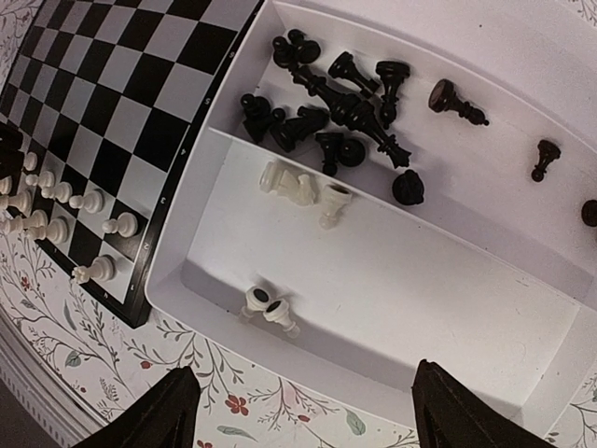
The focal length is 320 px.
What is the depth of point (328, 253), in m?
0.178
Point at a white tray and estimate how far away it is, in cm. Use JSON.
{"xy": [463, 280], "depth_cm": 16.6}
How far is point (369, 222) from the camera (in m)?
0.174
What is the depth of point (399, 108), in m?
0.167
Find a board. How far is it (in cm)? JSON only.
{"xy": [115, 79], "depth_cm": 18.2}
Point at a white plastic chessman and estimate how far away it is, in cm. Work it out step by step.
Pixel: (281, 181)
Opposite edges: (263, 173), (315, 194)
Apparent size = √((315 − 263)² + (194 − 173)²) = 56 px
Actual size ≈ 3.1 cm
Depth = focal length × actual size ÷ apparent size = 320 × 3.1 ÷ 56 = 17.7 cm
